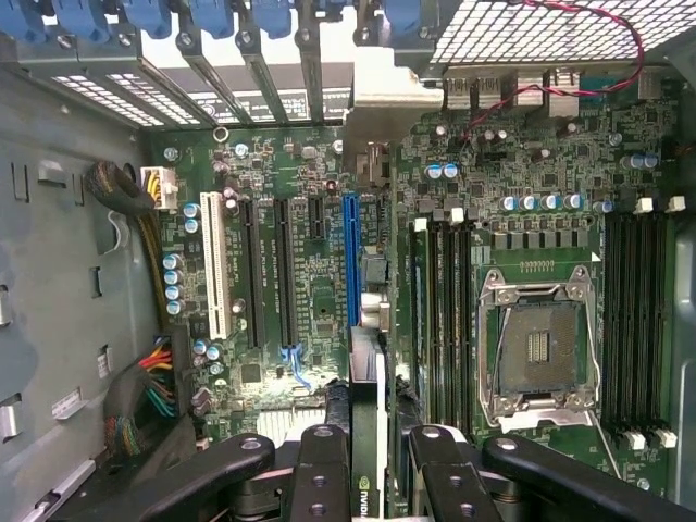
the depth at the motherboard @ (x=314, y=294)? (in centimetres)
Around 26 centimetres
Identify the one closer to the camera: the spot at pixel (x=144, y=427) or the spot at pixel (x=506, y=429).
The spot at pixel (x=144, y=427)
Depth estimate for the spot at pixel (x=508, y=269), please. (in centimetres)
Around 27 centimetres
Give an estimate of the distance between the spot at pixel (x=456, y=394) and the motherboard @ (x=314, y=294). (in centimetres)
Around 11 centimetres
